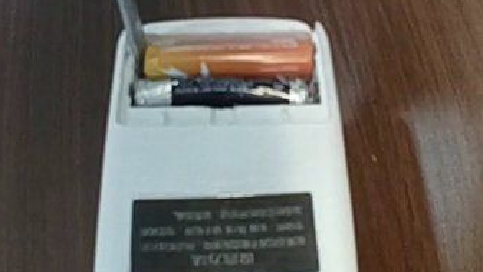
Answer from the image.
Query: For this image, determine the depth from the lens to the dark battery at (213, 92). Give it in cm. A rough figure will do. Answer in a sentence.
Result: From the lens, the dark battery at (213, 92) is about 11 centimeters away.
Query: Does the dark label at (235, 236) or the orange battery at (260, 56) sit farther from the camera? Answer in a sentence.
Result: Given the dark label at (235, 236) and the orange battery at (260, 56), the farther one from the lens is the orange battery.
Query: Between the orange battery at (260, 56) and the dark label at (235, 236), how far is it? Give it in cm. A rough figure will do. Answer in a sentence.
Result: As the crow flies, the dark label at (235, 236) to the orange battery at (260, 56) is 5 centimeters.
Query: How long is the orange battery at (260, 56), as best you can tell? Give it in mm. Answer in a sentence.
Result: Measured end to end, the orange battery at (260, 56) is approximately 42 millimeters.
